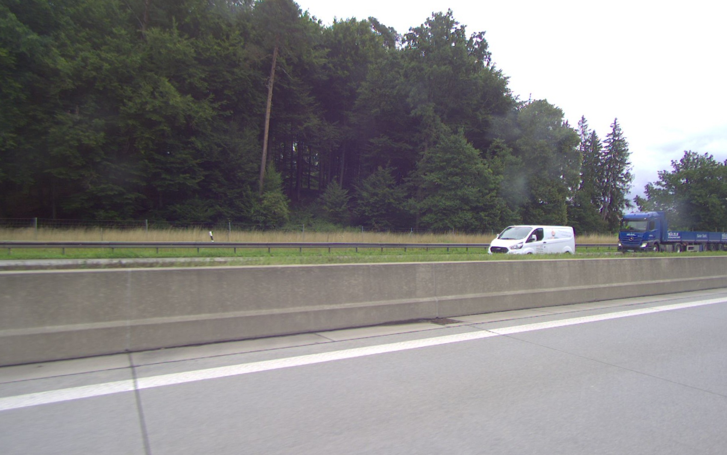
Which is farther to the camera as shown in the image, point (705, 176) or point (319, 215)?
point (705, 176)

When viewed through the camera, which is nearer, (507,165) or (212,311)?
(212,311)

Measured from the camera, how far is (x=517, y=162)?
5661cm

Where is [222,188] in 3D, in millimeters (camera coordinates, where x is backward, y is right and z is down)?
(-46239, -15708, -4110)

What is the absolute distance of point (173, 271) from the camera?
545 centimetres

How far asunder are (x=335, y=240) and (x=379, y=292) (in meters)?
19.6

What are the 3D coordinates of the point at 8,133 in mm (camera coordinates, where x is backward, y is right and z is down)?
(-32548, -28164, -7190)

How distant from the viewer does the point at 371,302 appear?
703cm

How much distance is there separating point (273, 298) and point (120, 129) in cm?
3801

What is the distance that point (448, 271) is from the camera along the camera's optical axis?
806 centimetres

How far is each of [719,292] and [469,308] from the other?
318 inches

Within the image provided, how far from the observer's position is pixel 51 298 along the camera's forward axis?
4715 millimetres

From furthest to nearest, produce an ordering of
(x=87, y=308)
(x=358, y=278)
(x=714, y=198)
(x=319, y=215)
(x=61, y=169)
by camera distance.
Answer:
(x=714, y=198) > (x=319, y=215) > (x=61, y=169) > (x=358, y=278) > (x=87, y=308)

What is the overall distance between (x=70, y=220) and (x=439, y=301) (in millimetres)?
48935

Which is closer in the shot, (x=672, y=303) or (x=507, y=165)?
(x=672, y=303)

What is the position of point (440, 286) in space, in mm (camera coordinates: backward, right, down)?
(-7890, 1431, 1063)

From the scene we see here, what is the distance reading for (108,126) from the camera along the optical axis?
39236mm

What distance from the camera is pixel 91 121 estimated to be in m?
35.4

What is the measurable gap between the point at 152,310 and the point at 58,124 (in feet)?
126

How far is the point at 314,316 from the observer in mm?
6440

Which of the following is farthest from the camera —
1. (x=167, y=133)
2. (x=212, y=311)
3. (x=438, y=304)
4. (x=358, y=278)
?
(x=167, y=133)

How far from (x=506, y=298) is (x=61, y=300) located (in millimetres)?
7640

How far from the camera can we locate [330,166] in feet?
253
